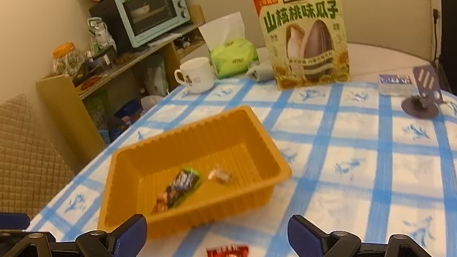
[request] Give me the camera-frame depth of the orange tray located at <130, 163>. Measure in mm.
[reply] 509mm
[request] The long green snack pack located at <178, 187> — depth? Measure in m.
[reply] 0.442m
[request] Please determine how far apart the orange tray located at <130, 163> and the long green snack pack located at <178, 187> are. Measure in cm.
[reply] 12.8cm
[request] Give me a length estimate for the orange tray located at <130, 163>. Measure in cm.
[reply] 27.5cm
